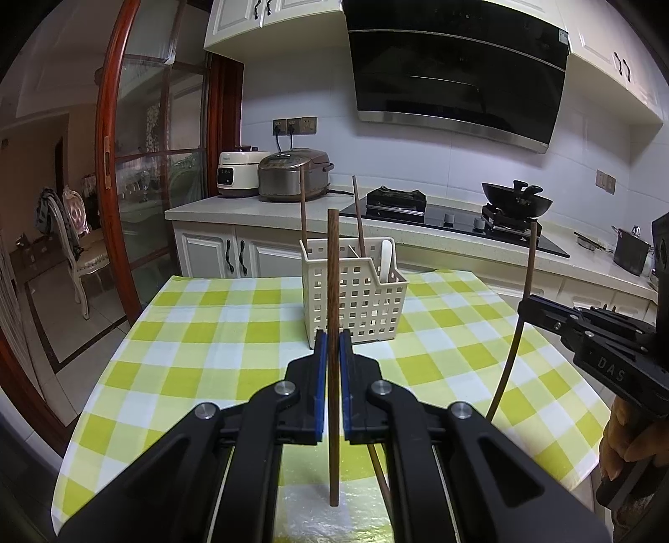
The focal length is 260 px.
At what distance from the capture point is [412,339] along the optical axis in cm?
41.1

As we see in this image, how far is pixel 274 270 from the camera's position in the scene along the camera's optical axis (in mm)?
892

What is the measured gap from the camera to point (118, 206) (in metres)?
0.81

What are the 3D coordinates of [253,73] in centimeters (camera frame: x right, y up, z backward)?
(-47.4, 119.5, -112.6)

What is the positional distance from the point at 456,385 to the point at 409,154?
109.2 centimetres

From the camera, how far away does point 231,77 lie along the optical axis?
1.12 metres

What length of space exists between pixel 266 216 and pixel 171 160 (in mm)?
795

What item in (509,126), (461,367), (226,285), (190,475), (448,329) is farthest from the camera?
(509,126)

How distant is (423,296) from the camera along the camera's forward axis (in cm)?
54.1

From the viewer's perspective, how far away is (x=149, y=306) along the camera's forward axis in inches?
17.56

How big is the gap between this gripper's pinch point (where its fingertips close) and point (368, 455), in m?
0.19

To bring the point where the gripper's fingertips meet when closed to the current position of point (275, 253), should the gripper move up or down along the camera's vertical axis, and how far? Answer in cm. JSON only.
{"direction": "up", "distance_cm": 10.8}

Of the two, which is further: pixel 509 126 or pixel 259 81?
pixel 259 81

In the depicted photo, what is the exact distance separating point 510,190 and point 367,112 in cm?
69.7

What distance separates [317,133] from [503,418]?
135.8 cm

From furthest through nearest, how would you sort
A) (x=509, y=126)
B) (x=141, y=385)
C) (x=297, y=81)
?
(x=297, y=81) → (x=509, y=126) → (x=141, y=385)

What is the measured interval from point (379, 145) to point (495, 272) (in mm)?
828

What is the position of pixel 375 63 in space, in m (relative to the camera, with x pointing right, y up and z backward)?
(0.168, 0.854, -0.773)

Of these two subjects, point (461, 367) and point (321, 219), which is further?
point (321, 219)

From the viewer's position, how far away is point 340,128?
45.14 inches

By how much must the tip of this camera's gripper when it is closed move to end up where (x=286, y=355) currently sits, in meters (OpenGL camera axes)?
(-0.070, -0.085, -0.237)

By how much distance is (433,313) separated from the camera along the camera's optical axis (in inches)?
19.06

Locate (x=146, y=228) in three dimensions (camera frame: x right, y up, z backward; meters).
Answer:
(-0.913, 0.227, -1.004)

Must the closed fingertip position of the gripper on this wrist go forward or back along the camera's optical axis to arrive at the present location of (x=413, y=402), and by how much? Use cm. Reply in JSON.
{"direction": "back", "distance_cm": 6.2}

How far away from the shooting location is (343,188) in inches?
49.41

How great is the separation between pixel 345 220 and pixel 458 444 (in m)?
0.71
